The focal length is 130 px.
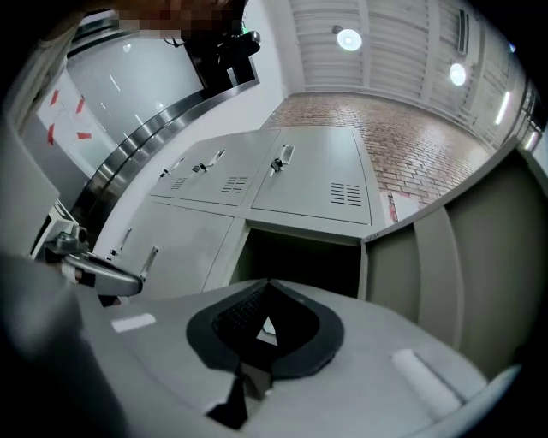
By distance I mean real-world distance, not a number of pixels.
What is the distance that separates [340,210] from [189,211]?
392 mm

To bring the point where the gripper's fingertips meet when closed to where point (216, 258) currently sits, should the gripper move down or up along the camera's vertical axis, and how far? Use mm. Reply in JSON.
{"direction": "down", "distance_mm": 33}

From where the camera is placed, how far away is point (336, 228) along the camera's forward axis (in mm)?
231

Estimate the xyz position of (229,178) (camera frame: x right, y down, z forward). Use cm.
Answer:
(-13.4, -11.9, 37.6)

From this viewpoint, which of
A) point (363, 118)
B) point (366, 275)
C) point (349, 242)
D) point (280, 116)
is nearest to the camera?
point (366, 275)

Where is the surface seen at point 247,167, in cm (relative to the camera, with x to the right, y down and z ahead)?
(-8.1, -15.7, 38.6)

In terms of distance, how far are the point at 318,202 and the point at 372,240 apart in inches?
5.13

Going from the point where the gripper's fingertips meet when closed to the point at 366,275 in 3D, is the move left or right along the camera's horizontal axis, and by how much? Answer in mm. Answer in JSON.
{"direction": "right", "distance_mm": 160}

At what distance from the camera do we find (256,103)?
1290mm

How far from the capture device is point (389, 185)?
0.72m

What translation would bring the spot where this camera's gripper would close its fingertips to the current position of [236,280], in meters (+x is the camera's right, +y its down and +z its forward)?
(-0.077, 0.090, 0.165)

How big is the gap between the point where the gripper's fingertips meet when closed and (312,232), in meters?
0.16

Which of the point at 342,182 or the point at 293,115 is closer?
the point at 342,182

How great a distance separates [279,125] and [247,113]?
0.45 meters

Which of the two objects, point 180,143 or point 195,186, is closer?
point 195,186

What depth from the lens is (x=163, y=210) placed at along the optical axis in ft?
1.23

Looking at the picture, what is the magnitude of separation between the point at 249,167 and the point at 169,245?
326mm

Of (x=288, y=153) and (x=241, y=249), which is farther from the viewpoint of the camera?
(x=288, y=153)

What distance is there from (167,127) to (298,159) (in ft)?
2.43

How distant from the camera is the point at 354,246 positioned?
22.6 cm

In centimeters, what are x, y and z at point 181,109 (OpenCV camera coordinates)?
(-68.1, -79.7, 67.1)

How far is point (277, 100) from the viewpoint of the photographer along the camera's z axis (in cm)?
188.0

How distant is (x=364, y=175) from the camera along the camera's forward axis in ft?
0.93

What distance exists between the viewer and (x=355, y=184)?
27.3 centimetres

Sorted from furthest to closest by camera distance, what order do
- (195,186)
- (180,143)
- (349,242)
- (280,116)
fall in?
(280,116), (180,143), (195,186), (349,242)

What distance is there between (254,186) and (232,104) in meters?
1.17

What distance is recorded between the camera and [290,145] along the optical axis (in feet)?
1.34
